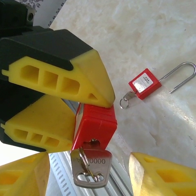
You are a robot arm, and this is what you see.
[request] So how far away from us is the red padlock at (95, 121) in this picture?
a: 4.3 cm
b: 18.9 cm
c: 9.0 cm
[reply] c
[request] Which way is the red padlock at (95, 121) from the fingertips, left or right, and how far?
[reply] Right 0.4 cm.
